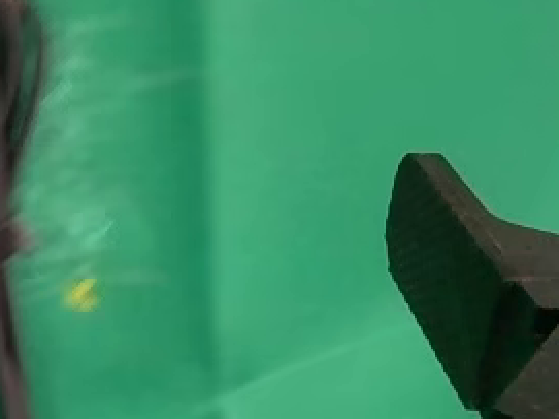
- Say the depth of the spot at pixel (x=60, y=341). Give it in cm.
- Roughly 29.9 cm
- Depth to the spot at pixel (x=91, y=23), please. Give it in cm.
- Roughly 27.4 cm
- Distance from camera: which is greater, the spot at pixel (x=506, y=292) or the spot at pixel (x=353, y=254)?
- The spot at pixel (x=353, y=254)
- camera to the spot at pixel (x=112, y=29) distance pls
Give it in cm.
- Roughly 27.6 cm
